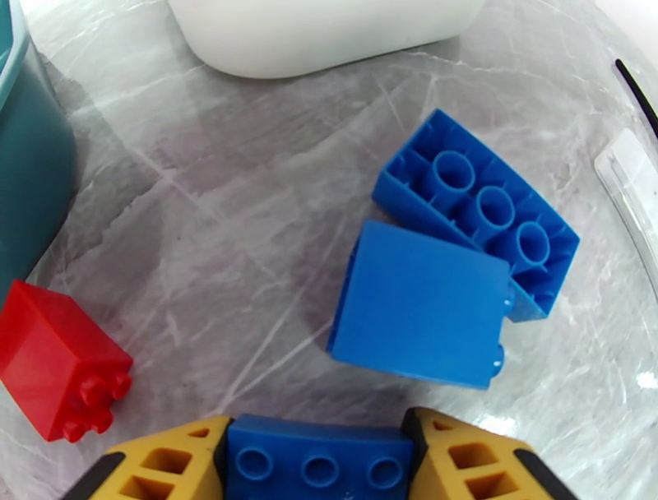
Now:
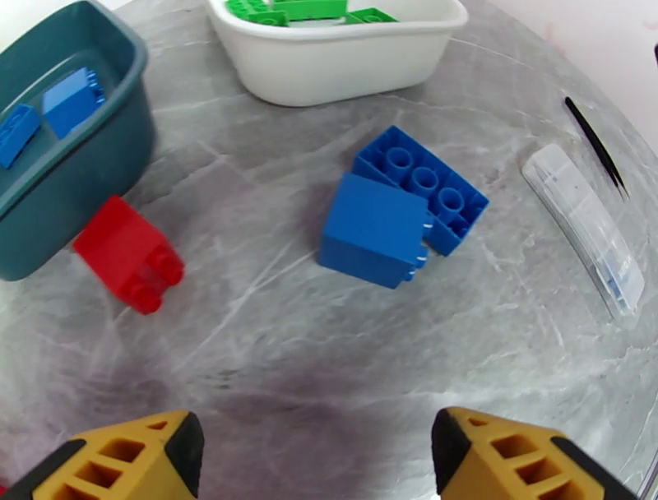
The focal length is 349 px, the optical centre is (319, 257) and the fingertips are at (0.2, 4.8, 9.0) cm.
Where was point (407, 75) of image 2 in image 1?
[440, 24]
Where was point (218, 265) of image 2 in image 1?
[177, 359]
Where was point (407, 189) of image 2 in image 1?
[465, 226]
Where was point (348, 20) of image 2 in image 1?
out of view
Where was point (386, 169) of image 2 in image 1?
[431, 192]
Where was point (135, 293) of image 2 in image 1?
[71, 431]
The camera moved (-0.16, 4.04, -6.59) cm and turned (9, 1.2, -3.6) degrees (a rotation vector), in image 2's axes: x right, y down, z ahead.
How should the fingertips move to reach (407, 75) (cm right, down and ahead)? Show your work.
In image 1: (440, 24)
Lens distortion: too large to triangulate
Estimated depth ≈ 19.0 cm
Right of the camera ≈ 5.6 cm
Down from the camera ≈ -11.4 cm
From the fingertips = (right, down, depth) − fingertips = (5.6, -11.4, 19.0) − (0.2, 4.8, 9.0) = (5.4, -16.2, 10.0) cm
Between the fingers? no
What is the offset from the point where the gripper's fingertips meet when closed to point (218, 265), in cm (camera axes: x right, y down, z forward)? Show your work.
In image 1: (177, 359)
Lens distortion: small
Corrected for the turn = (177, 359) rotated by (-9, -1.2, 3.6) degrees = (151, 413)
Shift in y = 413 − 265 = 148 px
Pixels from centre = 413 − 257 = 156 px
Depth = (focal length × move down − pixels from centre × move ahead) ÷ shift = (349 × 4.04 − 156 × (-6.59)) ÷ 148 = (1409.96 − (-1028.04)) ÷ 148 = 2438 ÷ 148 = 16.5 cm
Right of the camera = (x − centre x) × depth ÷ focal length = (218 − 319) × 16.5 ÷ 349 = -4.8 cm
Down from the camera = (y − centre y) × depth ÷ focal length = (265 − 257) × 16.5 ÷ 349 = 0.4 cm
From the fingertips = (right, down, depth) − fingertips = (-4.8, 0.4, 16.5) − (0.2, 4.8, 9.0) = (-5.0, -4.4, 7.5) cm
Between the fingers? no
